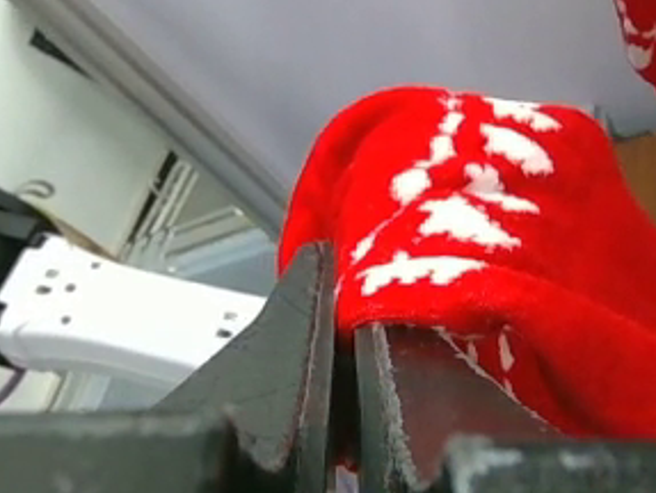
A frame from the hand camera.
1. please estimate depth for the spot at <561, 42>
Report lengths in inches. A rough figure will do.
25 inches
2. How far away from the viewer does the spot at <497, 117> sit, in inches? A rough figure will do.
5 inches
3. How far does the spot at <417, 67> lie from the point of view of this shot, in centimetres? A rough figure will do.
69 centimetres
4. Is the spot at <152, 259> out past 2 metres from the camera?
Nope
